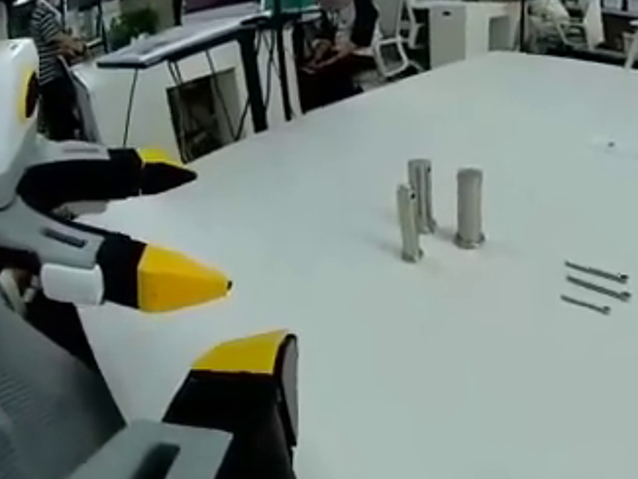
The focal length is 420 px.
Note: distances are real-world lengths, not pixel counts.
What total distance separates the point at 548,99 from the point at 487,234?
456mm

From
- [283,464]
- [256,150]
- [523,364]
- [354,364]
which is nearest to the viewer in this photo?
[283,464]

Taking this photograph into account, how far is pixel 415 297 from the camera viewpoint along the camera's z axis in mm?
295

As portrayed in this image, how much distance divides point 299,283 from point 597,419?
0.756ft

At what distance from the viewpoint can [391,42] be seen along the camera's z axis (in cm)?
239.6

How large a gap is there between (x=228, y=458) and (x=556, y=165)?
1.528ft

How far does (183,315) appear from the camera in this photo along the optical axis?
1.045ft

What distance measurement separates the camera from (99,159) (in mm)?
244

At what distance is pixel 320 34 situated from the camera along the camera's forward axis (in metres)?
2.44

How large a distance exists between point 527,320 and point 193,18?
87.4 cm

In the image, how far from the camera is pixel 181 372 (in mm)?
270

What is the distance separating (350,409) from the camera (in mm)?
228

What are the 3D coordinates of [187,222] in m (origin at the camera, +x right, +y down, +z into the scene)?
(-0.145, -0.012, 0.440)

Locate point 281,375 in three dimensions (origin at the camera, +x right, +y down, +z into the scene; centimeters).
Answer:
(-1.1, 3.3, 9.7)

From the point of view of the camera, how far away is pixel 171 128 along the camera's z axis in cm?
191.4

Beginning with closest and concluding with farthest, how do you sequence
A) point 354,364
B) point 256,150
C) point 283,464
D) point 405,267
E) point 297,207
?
point 283,464
point 354,364
point 405,267
point 297,207
point 256,150

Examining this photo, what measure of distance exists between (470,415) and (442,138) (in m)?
0.41

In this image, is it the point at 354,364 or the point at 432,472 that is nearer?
the point at 432,472

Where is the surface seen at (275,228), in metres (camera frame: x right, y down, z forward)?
(-0.042, -0.009, 0.403)

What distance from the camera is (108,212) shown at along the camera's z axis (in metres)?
0.49

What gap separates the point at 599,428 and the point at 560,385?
1.48 inches

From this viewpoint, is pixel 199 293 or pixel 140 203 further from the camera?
pixel 140 203

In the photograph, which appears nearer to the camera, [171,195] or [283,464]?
[283,464]
